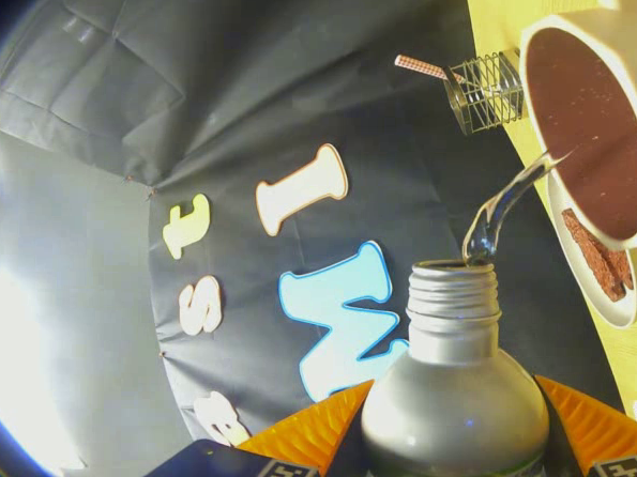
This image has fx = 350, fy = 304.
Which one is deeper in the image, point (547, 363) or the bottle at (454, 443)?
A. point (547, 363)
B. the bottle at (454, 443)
A. point (547, 363)
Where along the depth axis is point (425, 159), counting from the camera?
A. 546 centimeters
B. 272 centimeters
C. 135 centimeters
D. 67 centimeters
D. 67 centimeters
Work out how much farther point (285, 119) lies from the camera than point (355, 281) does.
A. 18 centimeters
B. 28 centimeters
B. 28 centimeters
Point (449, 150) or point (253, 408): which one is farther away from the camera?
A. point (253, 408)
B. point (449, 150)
A. point (253, 408)
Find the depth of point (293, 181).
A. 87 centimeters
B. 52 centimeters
A. 87 centimeters
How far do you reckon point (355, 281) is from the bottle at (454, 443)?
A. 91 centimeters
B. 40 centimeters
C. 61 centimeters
C. 61 centimeters
